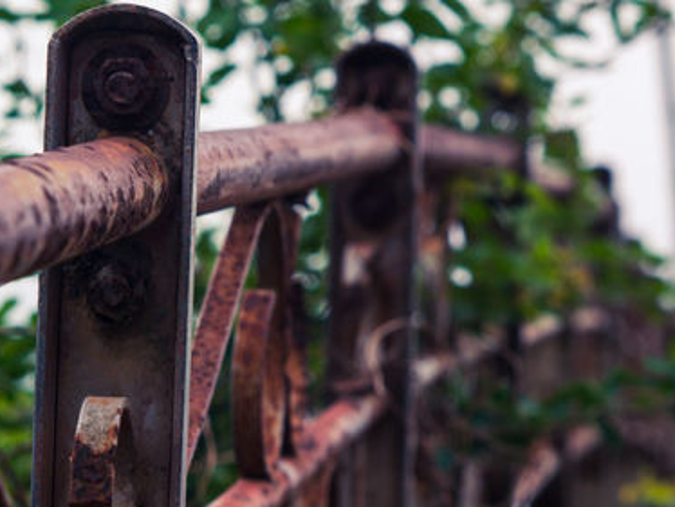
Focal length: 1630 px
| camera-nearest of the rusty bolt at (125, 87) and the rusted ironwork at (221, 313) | The rusty bolt. |
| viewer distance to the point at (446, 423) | 1.659 m. |
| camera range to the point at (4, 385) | 1.483 m. |
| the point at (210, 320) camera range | 0.889 m. |
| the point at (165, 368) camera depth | 0.754 m. |
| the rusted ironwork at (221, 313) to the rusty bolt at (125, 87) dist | 0.181 m. |
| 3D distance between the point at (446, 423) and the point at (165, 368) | 0.930 m. |
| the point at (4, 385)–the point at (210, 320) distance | 0.648 m. |
